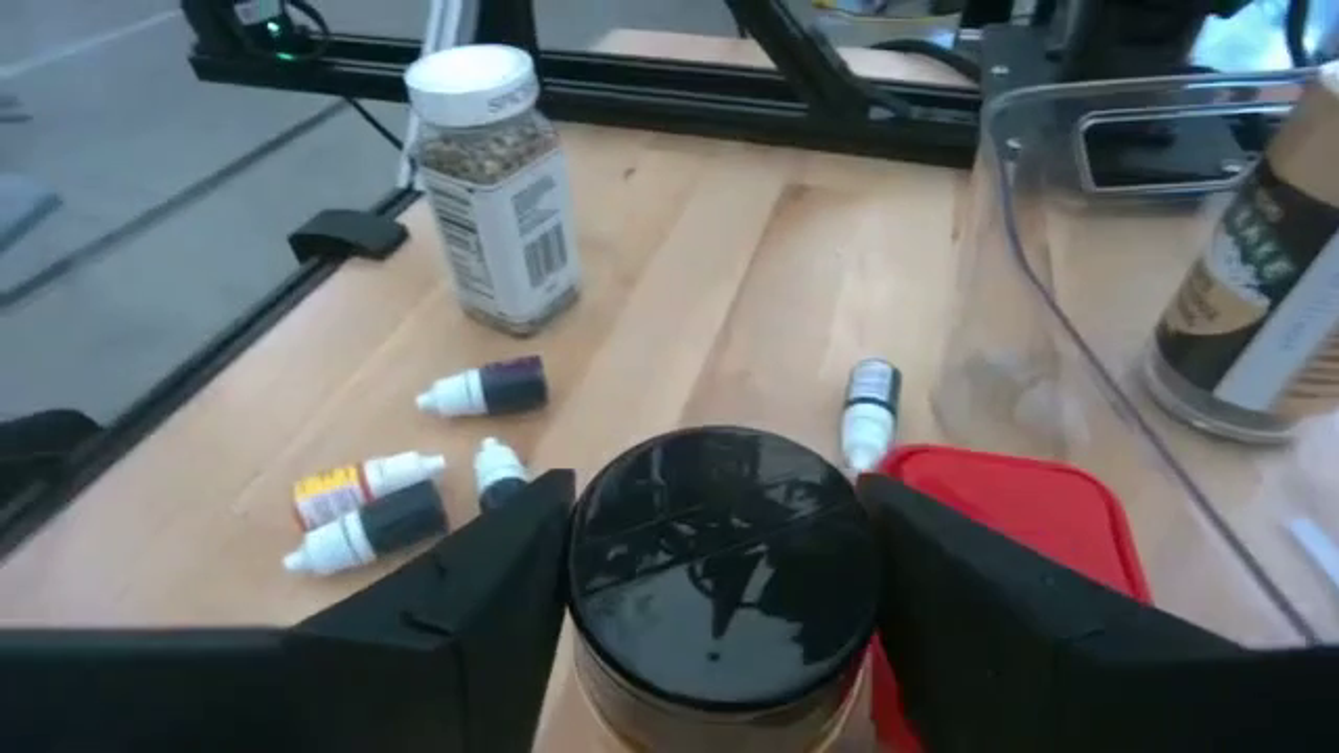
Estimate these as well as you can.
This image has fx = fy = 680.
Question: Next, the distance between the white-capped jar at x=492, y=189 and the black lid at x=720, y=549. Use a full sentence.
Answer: The segment joining the white-capped jar and the black lid has a length of 20.1 cm.

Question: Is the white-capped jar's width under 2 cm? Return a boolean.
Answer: false

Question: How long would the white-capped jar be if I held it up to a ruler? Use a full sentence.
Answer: The estimated length of the white-capped jar is 11.1 cm.

